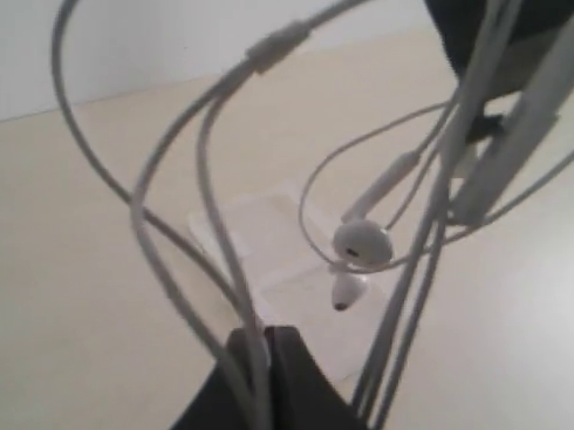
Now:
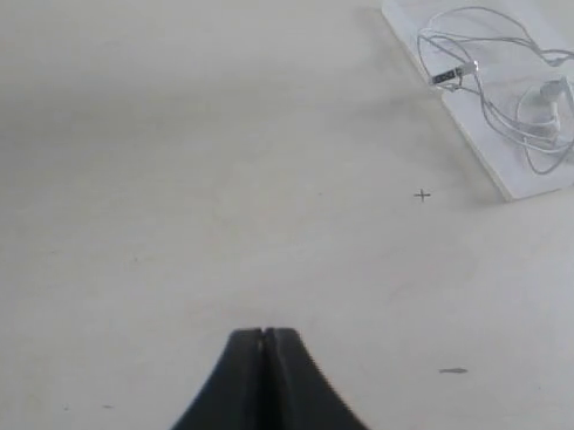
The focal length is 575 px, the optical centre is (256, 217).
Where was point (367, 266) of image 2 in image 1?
out of view
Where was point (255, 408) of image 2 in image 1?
on the gripper
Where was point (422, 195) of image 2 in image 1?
hidden
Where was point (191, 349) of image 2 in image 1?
out of view
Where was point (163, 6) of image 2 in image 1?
out of view
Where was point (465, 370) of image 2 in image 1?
out of view
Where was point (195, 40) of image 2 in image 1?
[12, 298]
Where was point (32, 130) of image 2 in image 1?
out of view
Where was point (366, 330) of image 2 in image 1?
out of view
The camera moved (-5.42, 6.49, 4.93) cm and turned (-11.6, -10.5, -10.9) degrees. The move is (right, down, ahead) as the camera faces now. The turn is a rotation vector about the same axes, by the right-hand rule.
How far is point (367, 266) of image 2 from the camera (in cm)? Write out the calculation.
In image 1: out of view, so can't triangulate
Depth by eye ~ 30.9 cm
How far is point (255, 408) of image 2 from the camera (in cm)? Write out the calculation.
In image 1: it moves with the camera, so can't triangulate
Depth by eye ~ 8.8 cm
